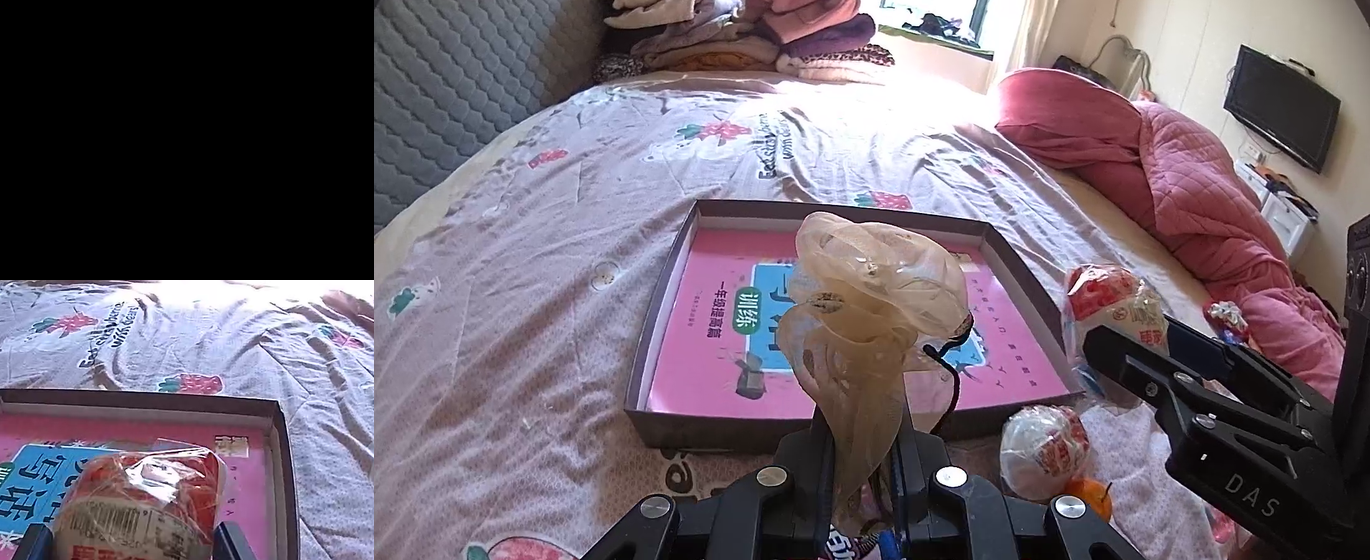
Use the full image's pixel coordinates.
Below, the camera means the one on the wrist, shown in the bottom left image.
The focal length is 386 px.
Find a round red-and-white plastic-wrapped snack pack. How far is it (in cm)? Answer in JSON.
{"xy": [139, 533], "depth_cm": 10.1}
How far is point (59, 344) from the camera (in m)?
0.562
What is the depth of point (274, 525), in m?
0.251
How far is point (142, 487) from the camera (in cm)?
11.0
